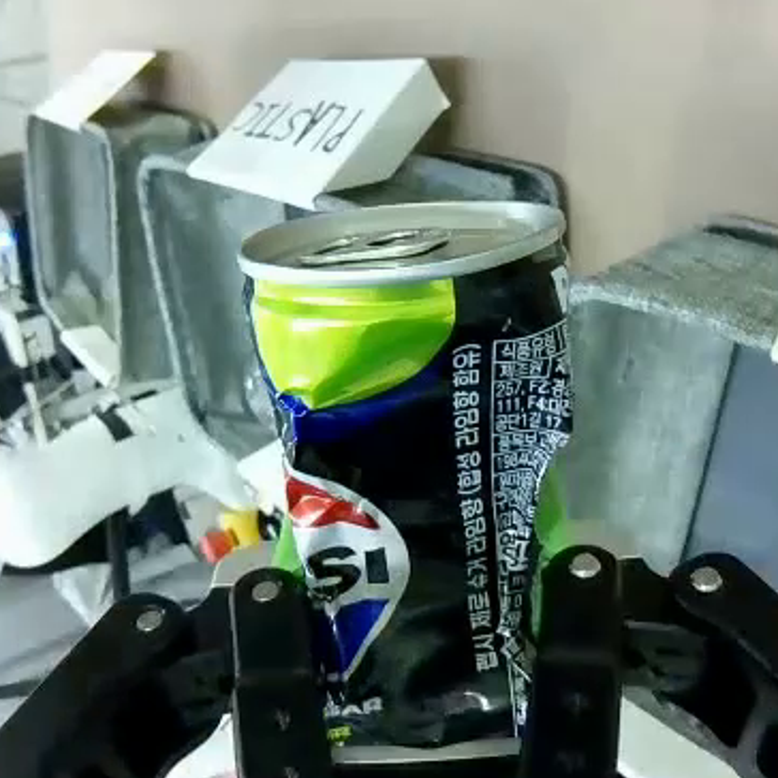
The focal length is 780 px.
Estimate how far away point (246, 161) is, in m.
0.414
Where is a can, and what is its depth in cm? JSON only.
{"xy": [407, 319], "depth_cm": 10.1}
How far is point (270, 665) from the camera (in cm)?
9.3
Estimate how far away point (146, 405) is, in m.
0.882
